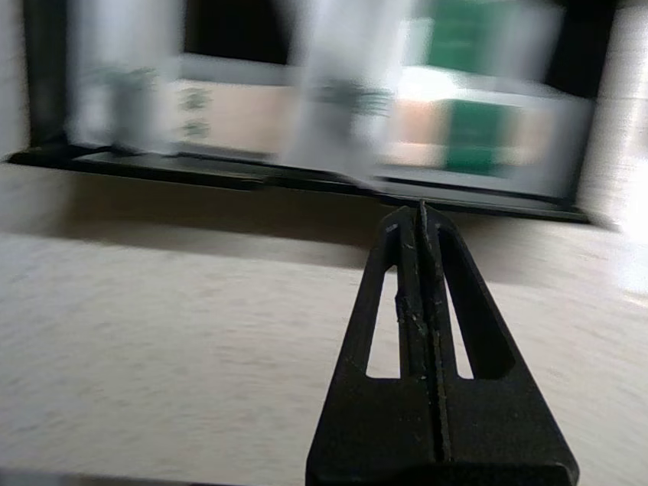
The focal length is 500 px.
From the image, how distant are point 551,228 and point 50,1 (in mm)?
219

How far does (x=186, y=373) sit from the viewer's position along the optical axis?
257 mm

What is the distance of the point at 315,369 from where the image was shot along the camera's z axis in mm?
254

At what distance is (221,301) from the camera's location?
0.25m

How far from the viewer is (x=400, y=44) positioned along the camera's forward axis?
6.84 inches

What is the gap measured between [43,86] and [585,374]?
27.0cm

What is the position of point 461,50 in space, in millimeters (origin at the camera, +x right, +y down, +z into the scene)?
(54, -75, 190)

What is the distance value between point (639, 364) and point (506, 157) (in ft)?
0.47

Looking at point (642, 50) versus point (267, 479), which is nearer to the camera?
point (642, 50)

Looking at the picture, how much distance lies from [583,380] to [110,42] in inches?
10.39

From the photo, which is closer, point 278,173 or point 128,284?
point 278,173

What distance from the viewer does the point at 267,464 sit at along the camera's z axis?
0.881 feet

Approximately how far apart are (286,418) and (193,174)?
0.14 m

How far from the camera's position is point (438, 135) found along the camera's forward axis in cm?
19.7

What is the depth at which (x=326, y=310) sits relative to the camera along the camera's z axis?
24.6 centimetres

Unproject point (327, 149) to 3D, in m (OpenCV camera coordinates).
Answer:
(0.002, -0.035, 0.187)

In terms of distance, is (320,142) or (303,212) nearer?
(320,142)

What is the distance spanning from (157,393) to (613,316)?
235 millimetres

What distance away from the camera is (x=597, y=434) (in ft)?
0.84

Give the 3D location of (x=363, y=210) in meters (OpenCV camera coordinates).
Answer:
(0.019, -0.015, 0.232)

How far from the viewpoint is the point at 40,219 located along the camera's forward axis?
0.24m
